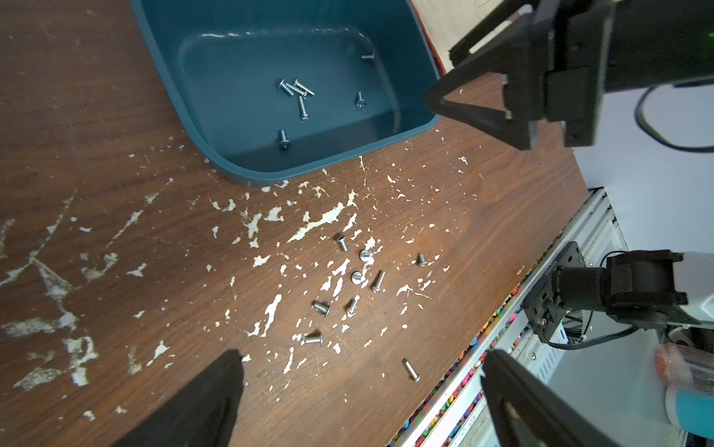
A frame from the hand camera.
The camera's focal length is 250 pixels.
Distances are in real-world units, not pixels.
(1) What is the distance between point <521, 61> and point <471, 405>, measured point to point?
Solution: About 13.7 inches
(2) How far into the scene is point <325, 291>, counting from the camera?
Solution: About 9.7 inches
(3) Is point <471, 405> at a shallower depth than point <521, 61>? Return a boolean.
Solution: False
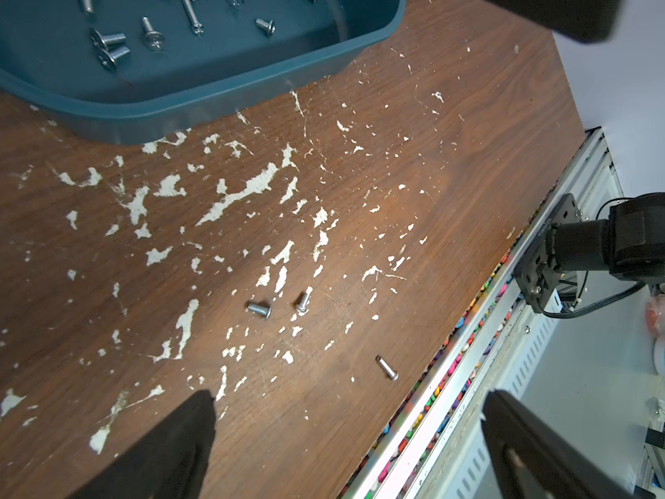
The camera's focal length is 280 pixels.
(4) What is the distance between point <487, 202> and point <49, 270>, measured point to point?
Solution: About 15.4 inches
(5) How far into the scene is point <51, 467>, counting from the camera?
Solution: About 5.9 inches
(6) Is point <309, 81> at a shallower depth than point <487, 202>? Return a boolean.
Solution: True
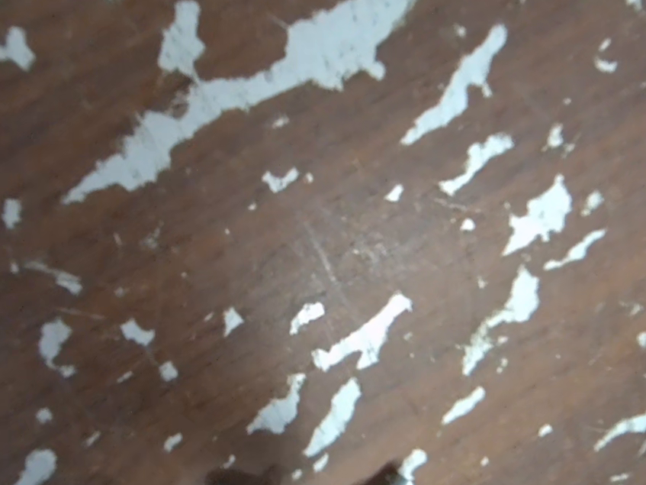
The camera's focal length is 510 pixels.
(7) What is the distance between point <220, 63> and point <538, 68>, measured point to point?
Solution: About 2.2 inches
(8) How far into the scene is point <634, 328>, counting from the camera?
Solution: About 5.0 inches
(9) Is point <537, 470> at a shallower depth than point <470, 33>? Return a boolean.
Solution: False
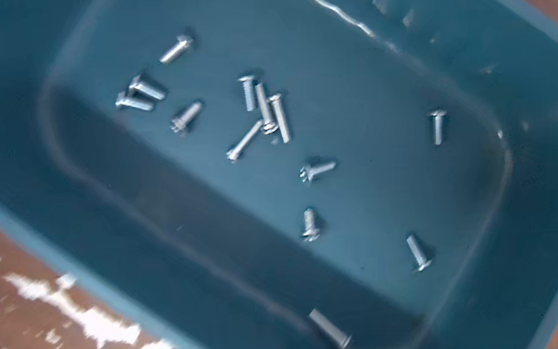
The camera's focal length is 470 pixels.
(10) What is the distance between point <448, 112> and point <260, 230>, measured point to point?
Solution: About 4.2 inches
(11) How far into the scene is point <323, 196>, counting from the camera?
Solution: About 9.1 inches
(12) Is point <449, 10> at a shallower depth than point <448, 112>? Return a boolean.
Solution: True
